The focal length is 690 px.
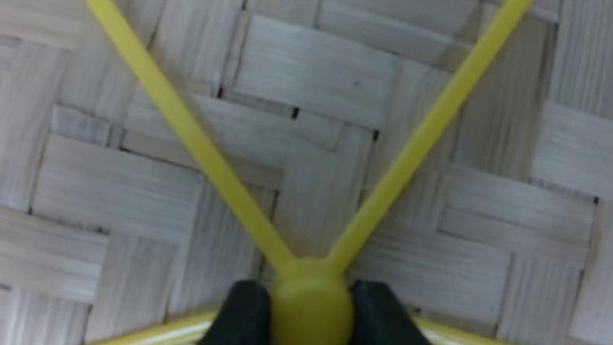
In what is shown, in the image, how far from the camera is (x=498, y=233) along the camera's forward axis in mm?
124

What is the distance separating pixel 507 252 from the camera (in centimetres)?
12.4

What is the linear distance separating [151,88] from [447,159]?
0.053 meters

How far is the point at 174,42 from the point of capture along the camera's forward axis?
0.119m

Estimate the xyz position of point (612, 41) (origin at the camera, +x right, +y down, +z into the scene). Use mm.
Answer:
(56, -24, 128)

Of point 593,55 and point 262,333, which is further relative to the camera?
point 593,55

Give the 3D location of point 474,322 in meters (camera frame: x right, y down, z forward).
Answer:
(0.030, 0.026, 0.123)

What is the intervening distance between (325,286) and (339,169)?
0.021 metres

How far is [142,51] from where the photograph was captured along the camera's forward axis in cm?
11.7

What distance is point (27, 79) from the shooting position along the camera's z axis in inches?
4.64

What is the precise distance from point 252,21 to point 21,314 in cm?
6.4

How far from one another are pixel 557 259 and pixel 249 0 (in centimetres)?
7.1

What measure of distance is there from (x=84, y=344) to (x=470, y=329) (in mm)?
67

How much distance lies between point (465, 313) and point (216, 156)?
0.169 feet

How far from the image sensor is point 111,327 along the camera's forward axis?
120mm

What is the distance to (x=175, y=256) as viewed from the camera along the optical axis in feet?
0.386

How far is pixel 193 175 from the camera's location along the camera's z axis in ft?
0.386

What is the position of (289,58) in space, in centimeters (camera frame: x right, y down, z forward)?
(-0.3, -2.0, 11.9)

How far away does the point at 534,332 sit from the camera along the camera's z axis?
0.125 meters
